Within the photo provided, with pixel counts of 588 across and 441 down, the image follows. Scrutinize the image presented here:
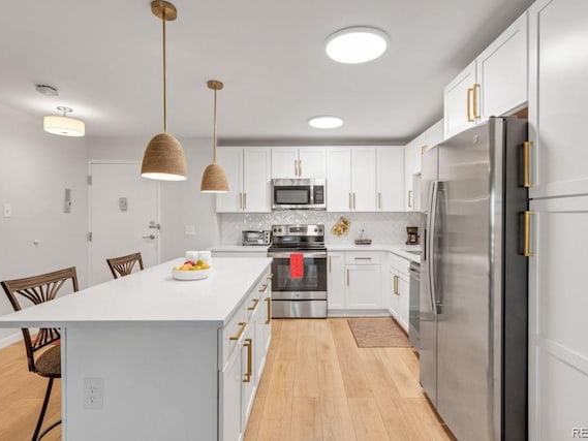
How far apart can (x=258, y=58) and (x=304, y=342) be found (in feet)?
8.64

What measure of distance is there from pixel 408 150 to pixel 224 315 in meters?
3.65

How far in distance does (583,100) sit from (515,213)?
498mm

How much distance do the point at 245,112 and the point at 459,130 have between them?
2.15m

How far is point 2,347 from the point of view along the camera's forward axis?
3424mm

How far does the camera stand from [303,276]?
416 cm

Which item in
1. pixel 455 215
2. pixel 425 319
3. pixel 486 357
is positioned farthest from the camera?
pixel 425 319

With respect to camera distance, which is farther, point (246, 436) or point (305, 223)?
point (305, 223)

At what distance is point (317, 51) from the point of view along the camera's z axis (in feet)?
7.15

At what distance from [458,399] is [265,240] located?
3.32m

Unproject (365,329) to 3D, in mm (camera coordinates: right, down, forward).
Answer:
(811, 1241, 3713)

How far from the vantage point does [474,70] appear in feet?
6.41

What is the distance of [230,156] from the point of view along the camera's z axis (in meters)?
4.51

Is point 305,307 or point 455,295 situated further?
point 305,307

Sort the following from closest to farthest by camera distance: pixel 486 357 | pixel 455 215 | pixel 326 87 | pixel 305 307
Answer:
pixel 486 357
pixel 455 215
pixel 326 87
pixel 305 307

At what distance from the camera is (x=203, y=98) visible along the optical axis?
10.2ft

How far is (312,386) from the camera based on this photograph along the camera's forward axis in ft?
8.15

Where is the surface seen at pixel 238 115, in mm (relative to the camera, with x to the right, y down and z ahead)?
(-597, -1136, 3592)

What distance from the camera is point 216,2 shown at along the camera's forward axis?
1712 mm

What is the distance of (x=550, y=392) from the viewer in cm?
131

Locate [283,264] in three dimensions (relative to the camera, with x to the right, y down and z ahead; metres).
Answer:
(-0.13, 0.56, 4.17)

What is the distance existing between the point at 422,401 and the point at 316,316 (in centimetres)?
201

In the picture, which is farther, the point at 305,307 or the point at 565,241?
the point at 305,307
